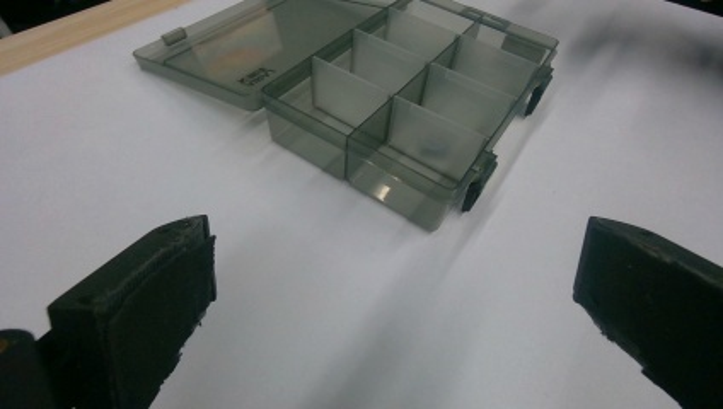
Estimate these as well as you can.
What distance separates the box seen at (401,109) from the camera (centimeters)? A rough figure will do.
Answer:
The distance from the camera to the box seen at (401,109) is 23 cm.
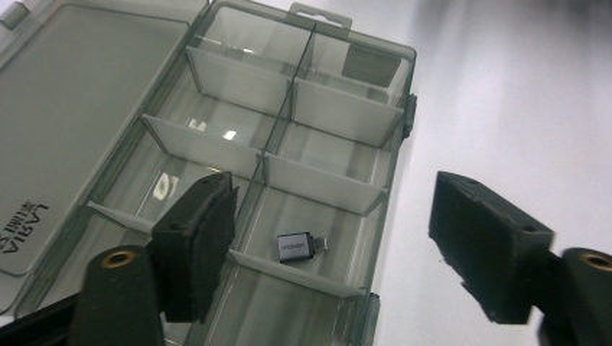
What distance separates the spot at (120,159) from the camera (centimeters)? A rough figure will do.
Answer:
The distance from the camera to the spot at (120,159) is 15 cm.
